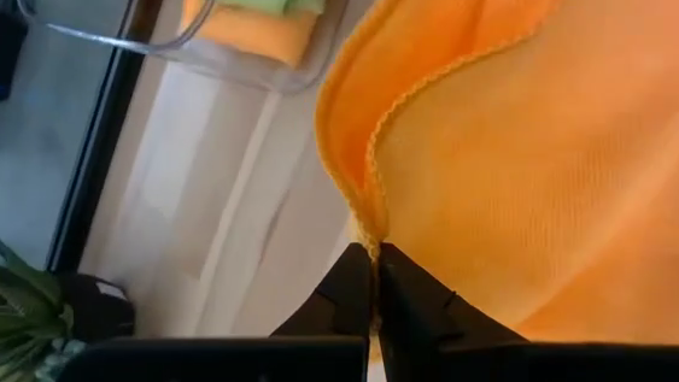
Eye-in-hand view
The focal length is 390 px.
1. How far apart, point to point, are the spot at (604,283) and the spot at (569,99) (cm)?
approx. 8.5 centimetres
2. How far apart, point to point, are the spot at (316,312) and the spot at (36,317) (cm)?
approx. 27.6 centimetres
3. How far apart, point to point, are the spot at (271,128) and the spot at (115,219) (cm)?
approx. 18.6 centimetres
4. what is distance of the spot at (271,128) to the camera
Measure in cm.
approx. 27.3 centimetres
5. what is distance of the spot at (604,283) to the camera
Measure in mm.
approx. 174 millimetres
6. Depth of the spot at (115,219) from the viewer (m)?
approx. 0.348 metres
